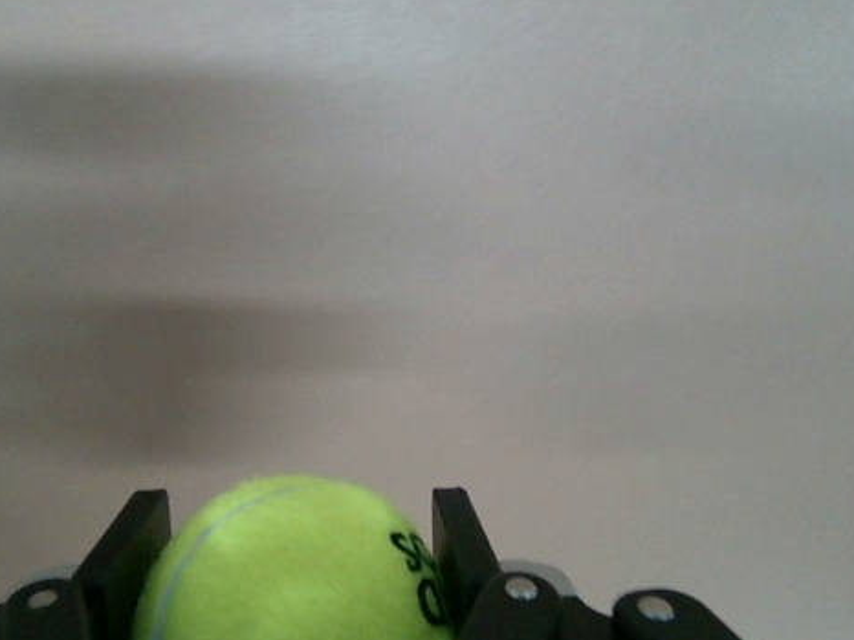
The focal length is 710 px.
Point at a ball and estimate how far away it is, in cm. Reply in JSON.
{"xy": [299, 585], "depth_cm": 12.3}
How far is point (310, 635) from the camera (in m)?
0.118
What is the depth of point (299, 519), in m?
0.136
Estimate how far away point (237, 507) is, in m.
0.141
